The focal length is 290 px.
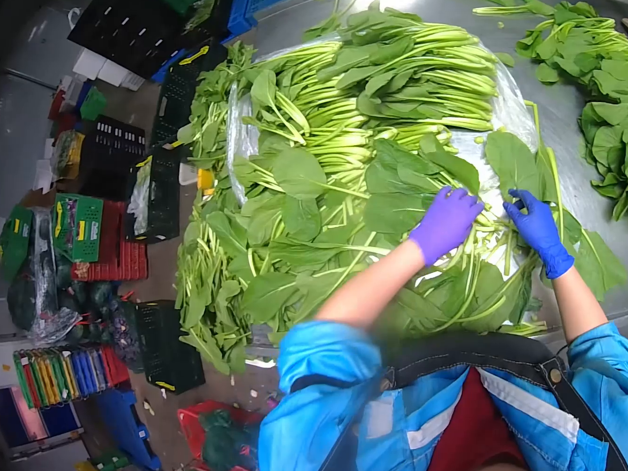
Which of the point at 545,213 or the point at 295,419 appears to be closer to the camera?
the point at 295,419

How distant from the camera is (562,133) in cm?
41.7

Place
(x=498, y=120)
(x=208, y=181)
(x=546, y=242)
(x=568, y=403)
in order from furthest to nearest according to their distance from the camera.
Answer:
(x=208, y=181)
(x=498, y=120)
(x=546, y=242)
(x=568, y=403)

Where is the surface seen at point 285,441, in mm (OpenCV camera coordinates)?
(-32, 166, 195)

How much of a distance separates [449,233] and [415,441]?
30.4 cm

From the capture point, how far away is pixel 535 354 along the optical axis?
224 mm

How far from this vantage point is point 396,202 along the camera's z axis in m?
0.522

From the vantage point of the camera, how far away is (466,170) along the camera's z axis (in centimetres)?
48.4

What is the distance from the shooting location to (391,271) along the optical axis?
0.387 m

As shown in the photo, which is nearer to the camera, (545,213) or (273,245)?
(545,213)

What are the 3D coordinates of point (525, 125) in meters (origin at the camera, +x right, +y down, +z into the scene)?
(0.397, -0.225, 0.424)

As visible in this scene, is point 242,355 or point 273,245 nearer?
point 273,245

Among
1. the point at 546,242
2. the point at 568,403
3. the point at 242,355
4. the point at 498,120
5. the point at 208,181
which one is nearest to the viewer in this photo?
the point at 568,403

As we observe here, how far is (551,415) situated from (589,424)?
2.46 inches

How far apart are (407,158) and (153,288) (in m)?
2.422

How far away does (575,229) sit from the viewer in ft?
1.287

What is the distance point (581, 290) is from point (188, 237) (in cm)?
106.6

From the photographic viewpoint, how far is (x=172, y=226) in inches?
71.14

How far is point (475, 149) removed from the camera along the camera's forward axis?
502 mm

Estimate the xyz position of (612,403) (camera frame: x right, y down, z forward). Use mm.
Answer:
(243, 144, 111)

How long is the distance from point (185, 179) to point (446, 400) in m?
1.656

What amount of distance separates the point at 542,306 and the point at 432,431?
1.385 feet

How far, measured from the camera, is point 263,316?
62.7cm
